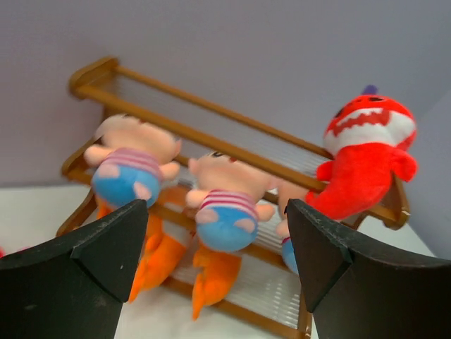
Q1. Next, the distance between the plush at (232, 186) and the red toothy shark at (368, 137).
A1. 193 mm

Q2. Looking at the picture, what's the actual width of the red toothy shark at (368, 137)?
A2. 123 mm

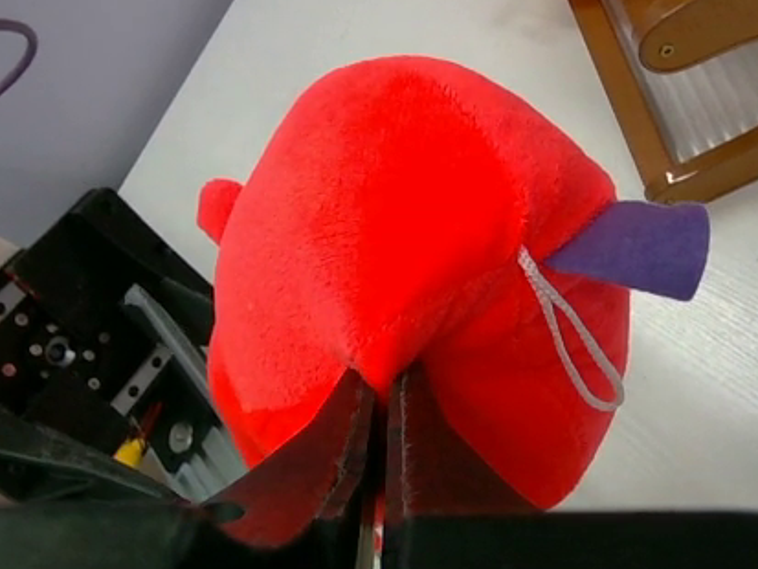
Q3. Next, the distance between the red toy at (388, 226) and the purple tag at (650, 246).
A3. 53 mm

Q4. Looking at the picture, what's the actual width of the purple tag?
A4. 25 mm

